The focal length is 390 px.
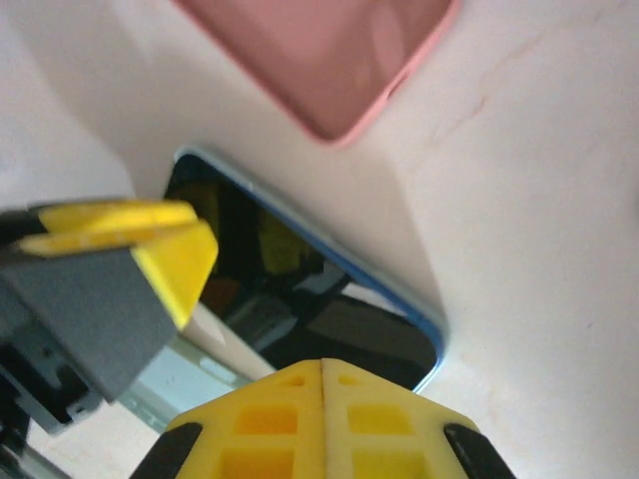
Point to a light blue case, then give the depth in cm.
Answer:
(179, 384), 24.0 cm

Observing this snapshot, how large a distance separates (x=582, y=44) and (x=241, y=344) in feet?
0.632

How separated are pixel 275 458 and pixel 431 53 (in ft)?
0.439

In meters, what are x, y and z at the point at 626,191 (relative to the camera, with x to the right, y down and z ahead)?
(0.097, -0.015, 0.122)

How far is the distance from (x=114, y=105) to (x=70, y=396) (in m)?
0.150

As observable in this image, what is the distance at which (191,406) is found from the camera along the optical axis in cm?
24.0

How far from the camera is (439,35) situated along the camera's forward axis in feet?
0.432

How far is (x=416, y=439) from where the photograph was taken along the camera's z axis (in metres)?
0.060

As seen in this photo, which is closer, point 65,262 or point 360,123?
point 65,262

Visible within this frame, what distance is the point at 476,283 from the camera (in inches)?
5.89

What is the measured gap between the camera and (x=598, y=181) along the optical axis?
125 mm

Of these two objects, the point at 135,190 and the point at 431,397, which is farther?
the point at 135,190

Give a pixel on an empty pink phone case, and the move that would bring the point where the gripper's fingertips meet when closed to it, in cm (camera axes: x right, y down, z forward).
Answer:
[319,50], offset (0.0, -10.8, 5.9)

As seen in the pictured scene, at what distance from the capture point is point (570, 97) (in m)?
0.123

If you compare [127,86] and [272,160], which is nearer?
[272,160]

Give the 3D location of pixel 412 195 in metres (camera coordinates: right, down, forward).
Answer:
(0.037, -0.017, 0.152)

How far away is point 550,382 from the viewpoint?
0.479 ft

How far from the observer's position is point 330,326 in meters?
0.181

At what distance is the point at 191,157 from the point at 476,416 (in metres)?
0.174
